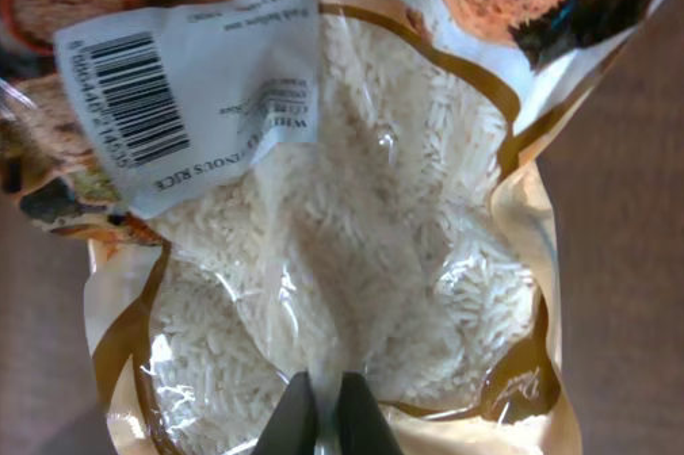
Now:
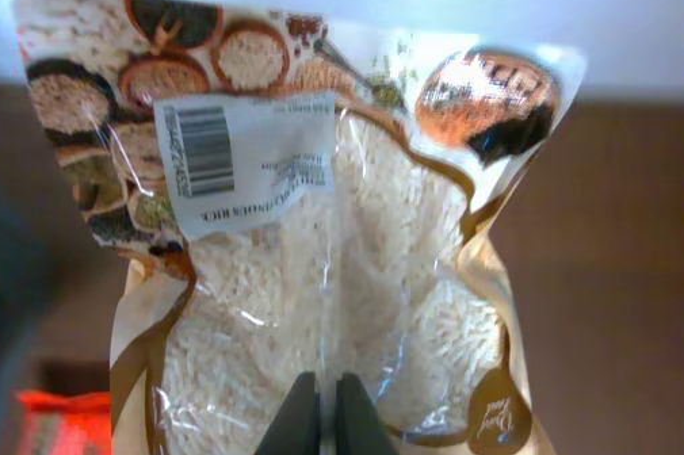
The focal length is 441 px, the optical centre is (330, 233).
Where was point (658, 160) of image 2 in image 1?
out of view
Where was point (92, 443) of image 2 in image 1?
out of view
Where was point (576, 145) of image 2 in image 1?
out of view
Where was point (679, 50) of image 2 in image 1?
out of view
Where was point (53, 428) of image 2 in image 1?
out of view
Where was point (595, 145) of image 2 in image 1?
out of view
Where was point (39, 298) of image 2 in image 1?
out of view
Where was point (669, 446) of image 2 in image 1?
out of view
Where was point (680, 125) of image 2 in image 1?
out of view
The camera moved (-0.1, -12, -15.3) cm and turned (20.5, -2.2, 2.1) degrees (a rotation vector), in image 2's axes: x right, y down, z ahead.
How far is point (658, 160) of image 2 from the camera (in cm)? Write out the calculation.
In image 1: out of view, so can't triangulate
Estimated depth ≈ 32.7 cm
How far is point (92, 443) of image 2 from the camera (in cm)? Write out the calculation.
In image 1: out of view, so can't triangulate
Estimated depth ≈ 25.3 cm
